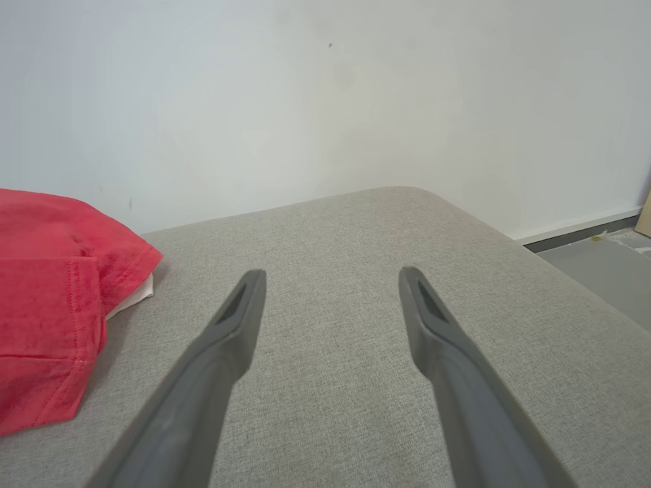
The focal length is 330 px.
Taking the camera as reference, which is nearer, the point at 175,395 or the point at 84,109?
the point at 175,395

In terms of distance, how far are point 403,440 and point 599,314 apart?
0.624 ft

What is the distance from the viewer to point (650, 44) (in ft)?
2.30

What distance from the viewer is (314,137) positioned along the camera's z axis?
62.8 cm

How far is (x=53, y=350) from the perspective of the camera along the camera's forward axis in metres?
0.22

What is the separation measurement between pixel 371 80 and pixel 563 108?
456mm

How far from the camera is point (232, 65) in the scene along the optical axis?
0.56 metres

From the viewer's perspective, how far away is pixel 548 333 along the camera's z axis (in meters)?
0.23

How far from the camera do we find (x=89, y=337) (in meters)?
0.23

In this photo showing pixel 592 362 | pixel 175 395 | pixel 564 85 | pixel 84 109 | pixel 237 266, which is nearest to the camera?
pixel 175 395

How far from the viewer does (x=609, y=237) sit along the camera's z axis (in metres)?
0.92

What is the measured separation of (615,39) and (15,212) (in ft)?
3.42

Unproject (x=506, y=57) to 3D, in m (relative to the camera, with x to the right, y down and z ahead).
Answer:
(0.354, -0.363, 0.645)

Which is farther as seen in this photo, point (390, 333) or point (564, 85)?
point (564, 85)

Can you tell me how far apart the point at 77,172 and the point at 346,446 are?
60.9 centimetres

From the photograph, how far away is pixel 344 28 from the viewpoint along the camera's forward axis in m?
0.57

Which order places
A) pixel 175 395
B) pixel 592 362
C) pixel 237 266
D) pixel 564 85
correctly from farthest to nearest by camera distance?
pixel 564 85 → pixel 237 266 → pixel 592 362 → pixel 175 395

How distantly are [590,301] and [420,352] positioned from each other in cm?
25.8

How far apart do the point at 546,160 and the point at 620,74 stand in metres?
0.24

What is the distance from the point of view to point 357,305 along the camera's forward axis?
0.28m

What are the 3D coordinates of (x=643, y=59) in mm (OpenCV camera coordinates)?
(727, -426, 714)

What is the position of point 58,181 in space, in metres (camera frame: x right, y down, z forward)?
(-0.431, -0.100, 0.562)

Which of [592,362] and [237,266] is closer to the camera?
[592,362]
